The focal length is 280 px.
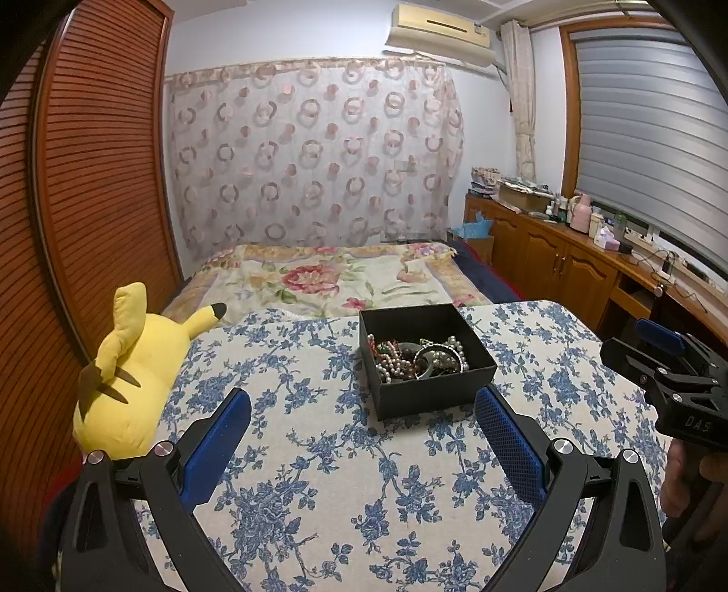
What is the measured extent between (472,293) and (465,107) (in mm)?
1769

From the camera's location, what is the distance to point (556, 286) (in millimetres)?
1338

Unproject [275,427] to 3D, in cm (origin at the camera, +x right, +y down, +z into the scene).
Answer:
(-9.2, 12.2, 26.5)

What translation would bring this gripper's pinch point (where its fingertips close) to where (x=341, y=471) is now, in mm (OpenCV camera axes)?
(-20, 113, 96)

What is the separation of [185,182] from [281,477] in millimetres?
2243

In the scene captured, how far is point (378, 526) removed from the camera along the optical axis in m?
0.180

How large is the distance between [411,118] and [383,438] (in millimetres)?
2210

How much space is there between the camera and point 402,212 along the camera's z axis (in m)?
2.148

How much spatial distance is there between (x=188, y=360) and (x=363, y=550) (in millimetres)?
328

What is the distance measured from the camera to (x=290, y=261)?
1.353 m

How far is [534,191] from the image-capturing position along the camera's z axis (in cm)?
145.0

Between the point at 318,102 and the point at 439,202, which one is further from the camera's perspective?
the point at 439,202

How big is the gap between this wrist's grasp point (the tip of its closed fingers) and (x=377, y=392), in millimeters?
137

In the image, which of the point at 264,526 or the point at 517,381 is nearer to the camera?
the point at 264,526

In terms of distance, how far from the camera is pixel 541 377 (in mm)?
318

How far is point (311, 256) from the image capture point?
1.397 meters

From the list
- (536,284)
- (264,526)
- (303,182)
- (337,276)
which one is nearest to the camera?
(264,526)

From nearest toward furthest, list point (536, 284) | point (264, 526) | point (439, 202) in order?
point (264, 526)
point (536, 284)
point (439, 202)

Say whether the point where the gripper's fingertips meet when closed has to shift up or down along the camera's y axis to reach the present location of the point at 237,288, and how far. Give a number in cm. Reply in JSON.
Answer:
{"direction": "up", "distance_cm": 12.3}

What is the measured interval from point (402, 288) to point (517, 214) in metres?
1.113

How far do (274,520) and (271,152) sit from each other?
2.124 m

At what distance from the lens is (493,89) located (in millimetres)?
1656

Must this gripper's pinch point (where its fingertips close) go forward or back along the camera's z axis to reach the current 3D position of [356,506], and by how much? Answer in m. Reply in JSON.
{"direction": "forward", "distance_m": 0.066}

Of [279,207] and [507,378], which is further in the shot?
[279,207]

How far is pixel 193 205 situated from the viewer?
5.819 ft

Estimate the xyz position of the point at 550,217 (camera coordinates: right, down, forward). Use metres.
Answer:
(1.252, -0.618, 1.501)

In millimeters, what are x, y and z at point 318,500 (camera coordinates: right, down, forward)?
(-39, 165, 200)
